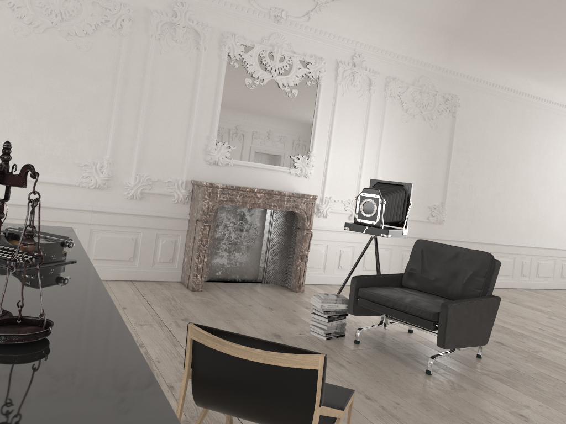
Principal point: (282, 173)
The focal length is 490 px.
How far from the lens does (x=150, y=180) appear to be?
5689 millimetres

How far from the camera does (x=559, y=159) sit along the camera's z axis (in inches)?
361

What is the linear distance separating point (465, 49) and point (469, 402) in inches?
224

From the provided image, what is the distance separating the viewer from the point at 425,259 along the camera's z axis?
477 centimetres

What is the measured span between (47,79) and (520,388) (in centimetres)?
526

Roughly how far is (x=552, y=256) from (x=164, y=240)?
24.0 ft

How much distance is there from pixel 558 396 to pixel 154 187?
4.39 m

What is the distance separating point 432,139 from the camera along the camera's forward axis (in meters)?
7.68

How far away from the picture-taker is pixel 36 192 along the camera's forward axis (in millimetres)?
1218

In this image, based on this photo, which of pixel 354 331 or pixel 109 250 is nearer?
pixel 354 331

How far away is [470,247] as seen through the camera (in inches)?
321

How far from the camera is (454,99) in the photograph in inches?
307

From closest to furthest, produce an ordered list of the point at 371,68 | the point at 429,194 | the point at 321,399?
the point at 321,399 < the point at 371,68 < the point at 429,194

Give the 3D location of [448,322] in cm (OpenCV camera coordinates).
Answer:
(127, 115, 376)

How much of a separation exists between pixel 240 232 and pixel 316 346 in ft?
8.07

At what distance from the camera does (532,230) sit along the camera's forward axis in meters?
8.90

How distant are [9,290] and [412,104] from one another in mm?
6685

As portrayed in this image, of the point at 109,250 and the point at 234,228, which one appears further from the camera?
the point at 234,228

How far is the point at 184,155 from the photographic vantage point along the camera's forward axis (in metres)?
5.86

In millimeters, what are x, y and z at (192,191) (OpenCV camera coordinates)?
(-1092, 222, 5904)

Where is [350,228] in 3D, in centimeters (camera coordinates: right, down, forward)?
(71, 59, 518)

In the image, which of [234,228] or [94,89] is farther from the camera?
[234,228]

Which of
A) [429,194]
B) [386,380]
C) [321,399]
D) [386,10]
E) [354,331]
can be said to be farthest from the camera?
[429,194]
